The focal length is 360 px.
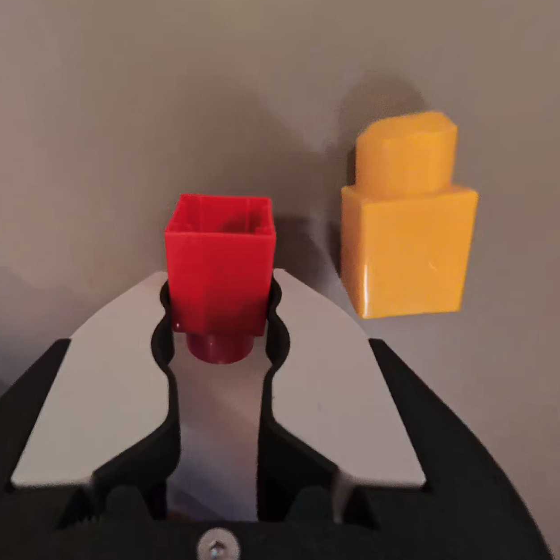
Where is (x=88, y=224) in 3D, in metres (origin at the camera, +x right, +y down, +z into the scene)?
(-0.078, -0.022, 0.135)

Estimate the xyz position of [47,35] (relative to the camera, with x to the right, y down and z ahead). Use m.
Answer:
(-0.076, -0.078, 0.110)

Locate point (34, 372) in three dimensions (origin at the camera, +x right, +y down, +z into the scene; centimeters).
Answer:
(-5.7, 2.1, 7.3)

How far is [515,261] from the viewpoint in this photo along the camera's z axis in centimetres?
15.4

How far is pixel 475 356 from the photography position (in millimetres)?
172

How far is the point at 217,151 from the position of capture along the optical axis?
0.422ft

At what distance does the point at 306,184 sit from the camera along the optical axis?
13.6cm

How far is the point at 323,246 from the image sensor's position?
0.146 metres

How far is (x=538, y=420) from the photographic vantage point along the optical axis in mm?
190

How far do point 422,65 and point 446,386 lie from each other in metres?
0.132

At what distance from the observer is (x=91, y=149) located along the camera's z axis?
12.4 cm

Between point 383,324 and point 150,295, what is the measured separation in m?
0.102

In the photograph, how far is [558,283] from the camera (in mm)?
159

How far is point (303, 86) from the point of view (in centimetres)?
12.3
